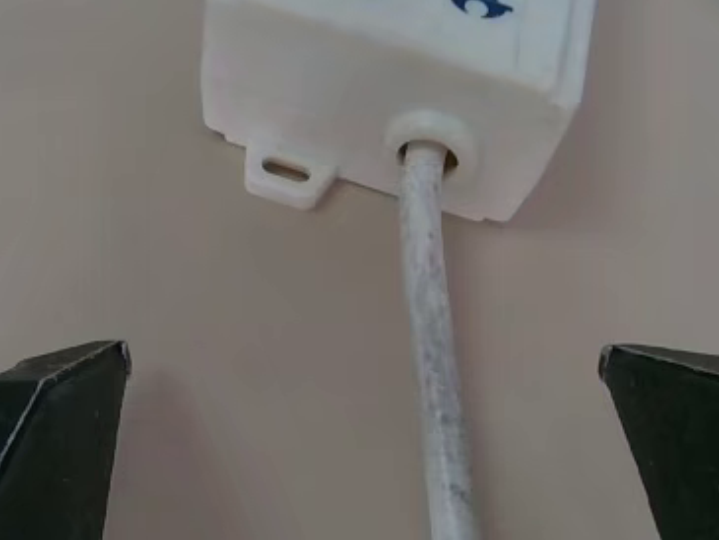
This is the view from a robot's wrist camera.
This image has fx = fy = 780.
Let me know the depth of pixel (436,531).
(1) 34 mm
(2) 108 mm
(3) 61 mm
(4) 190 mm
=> (2)
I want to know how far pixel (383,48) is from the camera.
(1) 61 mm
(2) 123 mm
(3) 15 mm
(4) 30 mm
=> (2)
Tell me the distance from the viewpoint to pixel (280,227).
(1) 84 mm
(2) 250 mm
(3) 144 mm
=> (3)
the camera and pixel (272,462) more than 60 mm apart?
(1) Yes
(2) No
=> (1)
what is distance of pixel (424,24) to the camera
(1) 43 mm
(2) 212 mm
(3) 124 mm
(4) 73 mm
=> (3)
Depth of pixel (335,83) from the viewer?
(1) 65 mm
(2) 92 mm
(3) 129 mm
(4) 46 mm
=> (3)
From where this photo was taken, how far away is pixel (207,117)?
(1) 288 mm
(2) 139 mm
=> (2)
